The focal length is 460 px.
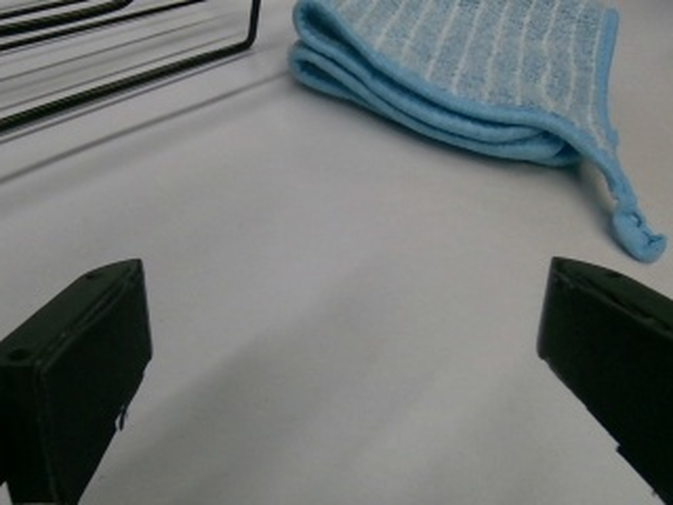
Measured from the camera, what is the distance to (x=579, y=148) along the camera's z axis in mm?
209

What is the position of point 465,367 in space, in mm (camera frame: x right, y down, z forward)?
(43, 38, 156)

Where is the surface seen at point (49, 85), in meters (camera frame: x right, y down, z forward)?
(-0.128, -0.075, 0.192)

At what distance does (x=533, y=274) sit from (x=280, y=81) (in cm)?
14.7

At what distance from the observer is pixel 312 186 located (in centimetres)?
19.0

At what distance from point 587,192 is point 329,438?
0.563 feet

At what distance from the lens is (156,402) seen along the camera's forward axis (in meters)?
0.127

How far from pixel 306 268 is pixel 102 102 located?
0.120 metres

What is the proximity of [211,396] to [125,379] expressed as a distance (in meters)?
0.058

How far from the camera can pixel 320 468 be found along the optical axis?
5.03 inches

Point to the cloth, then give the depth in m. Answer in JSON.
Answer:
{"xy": [467, 72], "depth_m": 0.221}

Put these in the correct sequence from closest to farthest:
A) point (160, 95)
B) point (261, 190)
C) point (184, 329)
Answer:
point (184, 329) → point (261, 190) → point (160, 95)

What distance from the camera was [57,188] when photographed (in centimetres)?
16.2

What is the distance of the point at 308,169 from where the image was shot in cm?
19.5

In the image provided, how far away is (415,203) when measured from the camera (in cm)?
19.7

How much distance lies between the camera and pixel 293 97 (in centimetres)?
22.1

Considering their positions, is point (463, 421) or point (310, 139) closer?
point (463, 421)

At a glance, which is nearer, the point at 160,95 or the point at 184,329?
the point at 184,329
